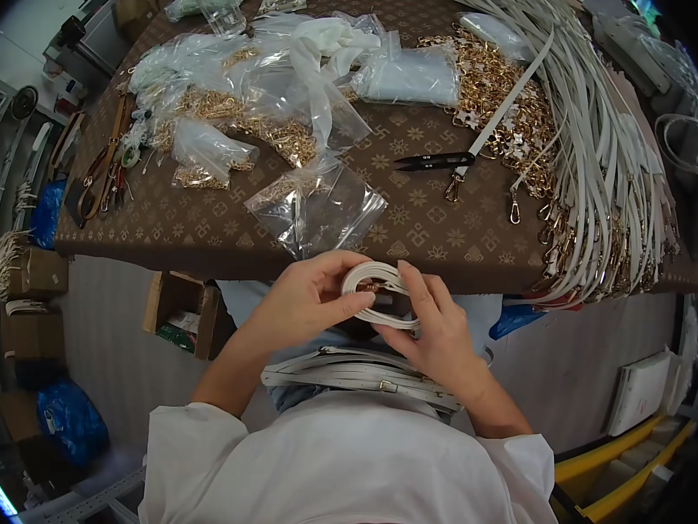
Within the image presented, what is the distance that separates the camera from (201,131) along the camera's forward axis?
12.51 inches

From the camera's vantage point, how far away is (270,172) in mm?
336

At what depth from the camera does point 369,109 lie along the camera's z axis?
33.3cm

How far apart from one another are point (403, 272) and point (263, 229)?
18.2 centimetres

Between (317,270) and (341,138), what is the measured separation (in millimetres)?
200

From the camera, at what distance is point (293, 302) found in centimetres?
22.0

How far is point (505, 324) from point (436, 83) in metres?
0.97

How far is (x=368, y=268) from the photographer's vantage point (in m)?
0.25

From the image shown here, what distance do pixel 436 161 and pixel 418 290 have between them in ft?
0.57

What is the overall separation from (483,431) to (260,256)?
36.4 centimetres

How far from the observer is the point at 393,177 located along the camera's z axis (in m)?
0.32

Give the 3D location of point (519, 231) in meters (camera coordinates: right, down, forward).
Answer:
(0.221, -0.039, 0.293)

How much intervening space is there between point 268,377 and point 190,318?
2.441 feet

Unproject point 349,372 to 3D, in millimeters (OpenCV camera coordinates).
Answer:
(2, 170, 389)

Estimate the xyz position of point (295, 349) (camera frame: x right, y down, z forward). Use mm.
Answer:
(-98, 163, 473)

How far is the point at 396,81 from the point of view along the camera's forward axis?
12.34 inches

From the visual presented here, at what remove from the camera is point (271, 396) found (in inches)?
18.63

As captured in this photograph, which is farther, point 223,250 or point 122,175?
point 122,175

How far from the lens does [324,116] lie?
1.042 feet
